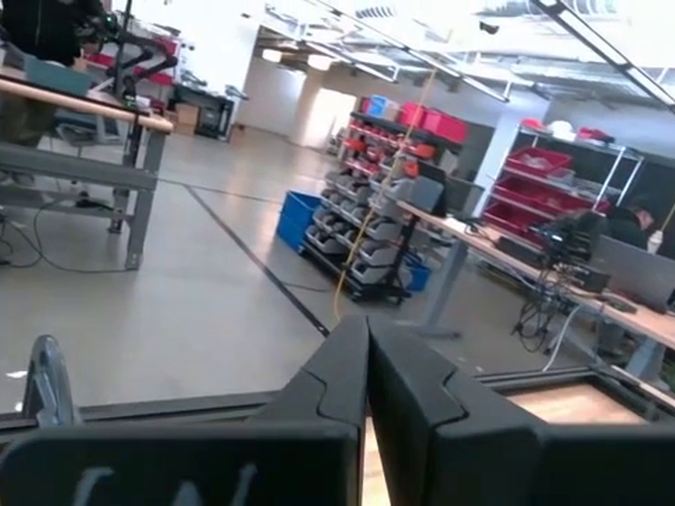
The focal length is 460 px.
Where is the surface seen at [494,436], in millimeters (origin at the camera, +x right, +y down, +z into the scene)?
(16, 18, 45)

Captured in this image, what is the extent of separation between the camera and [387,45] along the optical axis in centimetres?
513.4

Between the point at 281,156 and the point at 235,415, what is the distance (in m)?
5.29

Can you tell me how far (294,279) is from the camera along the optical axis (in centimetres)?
327.1

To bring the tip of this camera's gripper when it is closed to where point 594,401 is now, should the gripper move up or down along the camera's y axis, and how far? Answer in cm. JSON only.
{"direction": "down", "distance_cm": 19.9}

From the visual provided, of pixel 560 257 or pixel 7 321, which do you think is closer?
pixel 7 321

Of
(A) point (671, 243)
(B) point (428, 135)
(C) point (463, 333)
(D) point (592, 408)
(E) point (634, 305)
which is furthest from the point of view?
(A) point (671, 243)

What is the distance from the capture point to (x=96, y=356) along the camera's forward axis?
1.75m

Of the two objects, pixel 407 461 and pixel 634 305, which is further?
pixel 634 305

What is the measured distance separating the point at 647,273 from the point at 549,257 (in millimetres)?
431

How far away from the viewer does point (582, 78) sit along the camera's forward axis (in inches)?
185.61

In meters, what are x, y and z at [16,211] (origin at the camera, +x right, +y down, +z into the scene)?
(-1.983, -0.256, 2.741)

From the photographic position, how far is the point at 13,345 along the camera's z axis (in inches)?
64.77

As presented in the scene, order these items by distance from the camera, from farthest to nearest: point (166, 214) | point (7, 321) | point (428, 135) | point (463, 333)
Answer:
point (166, 214) > point (463, 333) > point (428, 135) > point (7, 321)

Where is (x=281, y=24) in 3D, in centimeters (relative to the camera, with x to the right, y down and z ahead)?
(-63.6, -260.6, 518.0)

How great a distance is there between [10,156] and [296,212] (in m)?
2.29

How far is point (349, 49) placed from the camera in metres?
5.22

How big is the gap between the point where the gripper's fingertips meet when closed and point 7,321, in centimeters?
213.1

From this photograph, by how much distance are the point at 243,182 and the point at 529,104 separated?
3256mm

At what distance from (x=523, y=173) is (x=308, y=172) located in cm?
231.7

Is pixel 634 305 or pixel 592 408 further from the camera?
pixel 634 305

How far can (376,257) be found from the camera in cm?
319.2

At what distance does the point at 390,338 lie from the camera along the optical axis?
0.09 m

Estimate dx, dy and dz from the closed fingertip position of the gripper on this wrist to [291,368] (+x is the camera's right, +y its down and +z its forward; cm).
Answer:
(-22.4, 52.7, 202.9)

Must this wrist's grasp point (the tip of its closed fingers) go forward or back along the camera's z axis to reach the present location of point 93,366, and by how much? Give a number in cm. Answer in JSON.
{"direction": "forward", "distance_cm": 159.0}

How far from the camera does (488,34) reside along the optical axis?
15.686ft

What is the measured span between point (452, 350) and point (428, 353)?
9.934ft
